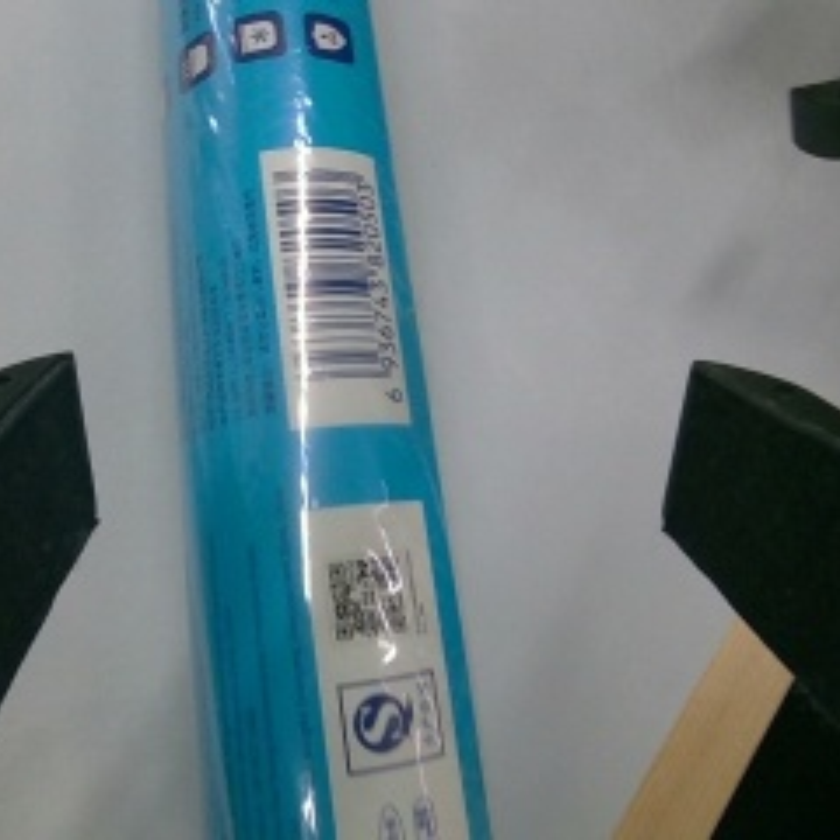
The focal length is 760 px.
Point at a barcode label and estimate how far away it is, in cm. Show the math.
Pixel: (327, 225)
Edge pixels: (278, 293), (390, 280)
Span in pixels = √((390 − 278)² + (293 − 280)²) = 113 px
True span ≈ 2.4 cm
Distance = focal length × true span ÷ span in pixels = 760 × 2.4 ÷ 113 = 16.1 cm
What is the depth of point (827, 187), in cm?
24.4
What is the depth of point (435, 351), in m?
0.213
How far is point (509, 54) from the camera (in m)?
0.243
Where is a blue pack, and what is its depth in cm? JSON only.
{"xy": [341, 747], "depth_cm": 13.2}
